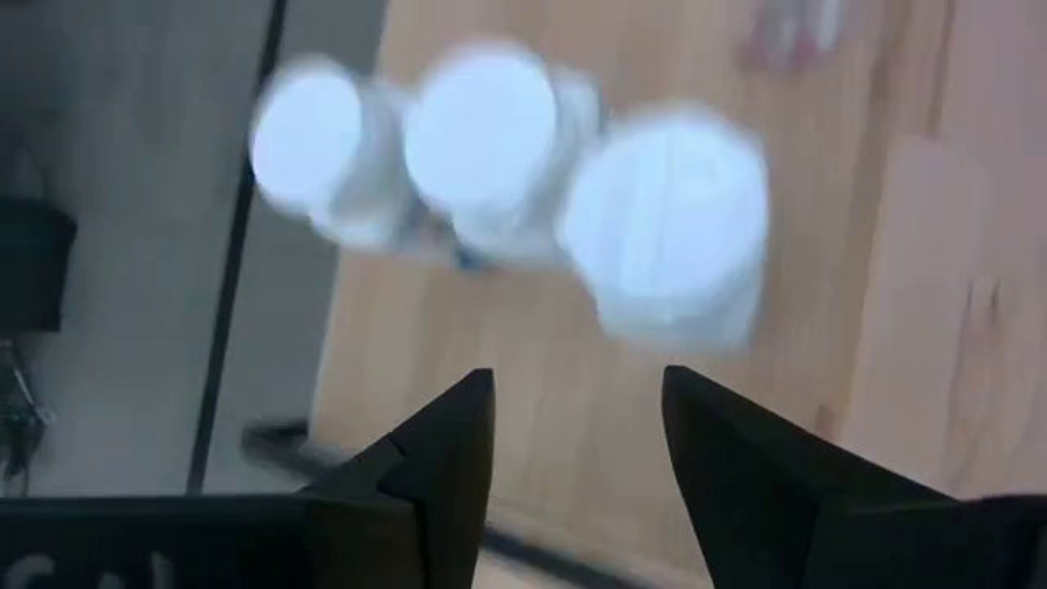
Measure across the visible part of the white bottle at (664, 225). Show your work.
Real size ≈ 3.8 cm
Endpoints: (563, 214), (766, 238)
Apparent size = √((766 − 563)² + (238 − 214)²) = 204 px
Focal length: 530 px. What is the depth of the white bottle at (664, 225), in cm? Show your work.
Depth = focal length × real size ÷ apparent size = 530 × 3.8 ÷ 204 = 9.9 cm
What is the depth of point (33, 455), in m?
2.07
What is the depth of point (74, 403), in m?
2.01
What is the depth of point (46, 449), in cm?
204.9
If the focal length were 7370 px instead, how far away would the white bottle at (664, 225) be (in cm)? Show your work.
Depth = focal length × real size ÷ apparent size = 7370 × 3.8 ÷ 204 = 137.3 cm
